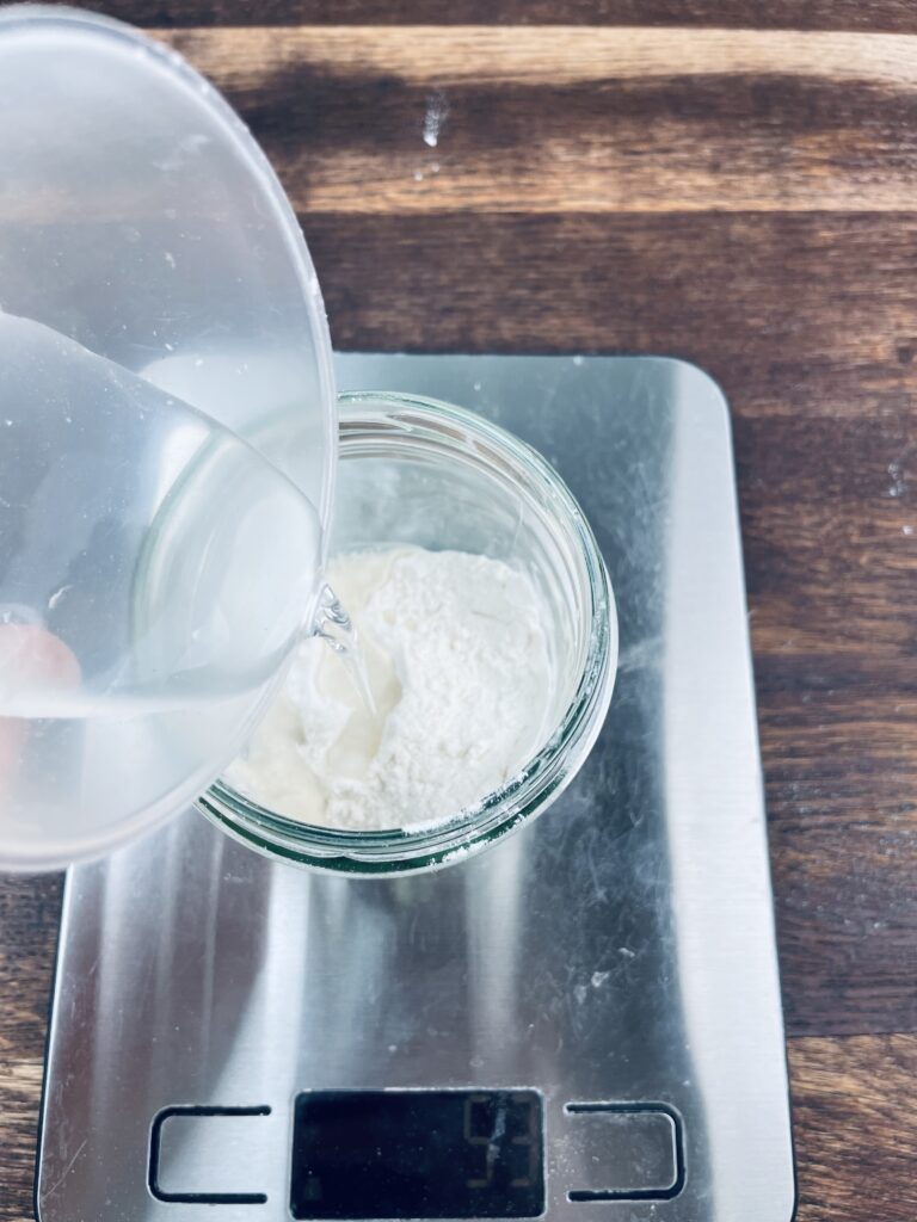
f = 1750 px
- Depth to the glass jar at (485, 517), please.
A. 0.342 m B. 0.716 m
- A.
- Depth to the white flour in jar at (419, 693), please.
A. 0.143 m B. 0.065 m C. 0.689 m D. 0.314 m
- D.
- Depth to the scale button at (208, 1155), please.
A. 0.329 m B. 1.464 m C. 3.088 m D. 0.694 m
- A.
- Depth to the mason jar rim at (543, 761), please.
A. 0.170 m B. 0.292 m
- B.
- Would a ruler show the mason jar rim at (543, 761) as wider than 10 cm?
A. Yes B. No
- B.
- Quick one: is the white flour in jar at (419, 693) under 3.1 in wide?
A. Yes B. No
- A.
